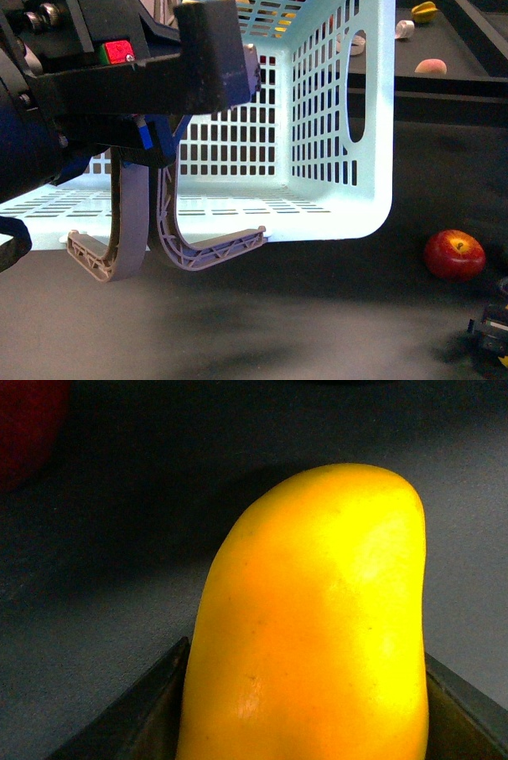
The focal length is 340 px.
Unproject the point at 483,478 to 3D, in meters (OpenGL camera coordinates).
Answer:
(0.094, 0.037, -0.133)

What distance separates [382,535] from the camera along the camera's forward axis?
0.07 m

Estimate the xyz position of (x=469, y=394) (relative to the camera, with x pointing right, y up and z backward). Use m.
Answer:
(0.089, 0.073, -0.136)

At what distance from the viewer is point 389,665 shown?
68 millimetres

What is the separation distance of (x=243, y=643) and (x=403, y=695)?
0.04m

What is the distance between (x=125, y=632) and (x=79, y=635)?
1.5 centimetres

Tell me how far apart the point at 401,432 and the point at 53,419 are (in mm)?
120

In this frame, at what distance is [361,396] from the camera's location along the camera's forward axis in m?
0.13

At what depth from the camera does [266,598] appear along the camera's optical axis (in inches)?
2.74

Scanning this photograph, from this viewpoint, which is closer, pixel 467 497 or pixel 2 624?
pixel 2 624

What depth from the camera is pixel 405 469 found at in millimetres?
129

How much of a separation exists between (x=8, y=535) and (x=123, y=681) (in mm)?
62

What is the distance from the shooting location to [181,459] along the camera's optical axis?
0.12 meters

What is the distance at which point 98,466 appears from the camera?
0.382 feet

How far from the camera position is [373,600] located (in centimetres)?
6.9

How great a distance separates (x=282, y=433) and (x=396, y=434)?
0.153 feet

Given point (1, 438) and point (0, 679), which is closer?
point (1, 438)

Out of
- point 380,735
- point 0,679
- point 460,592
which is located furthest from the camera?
point 460,592

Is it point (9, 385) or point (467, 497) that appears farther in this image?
point (467, 497)

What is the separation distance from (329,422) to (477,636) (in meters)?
0.10

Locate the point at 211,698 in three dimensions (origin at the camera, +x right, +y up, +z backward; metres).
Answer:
(-0.009, -0.027, -0.071)

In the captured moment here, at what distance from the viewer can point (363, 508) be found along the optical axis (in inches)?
2.86

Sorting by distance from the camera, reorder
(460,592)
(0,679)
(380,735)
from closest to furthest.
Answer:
(380,735), (0,679), (460,592)
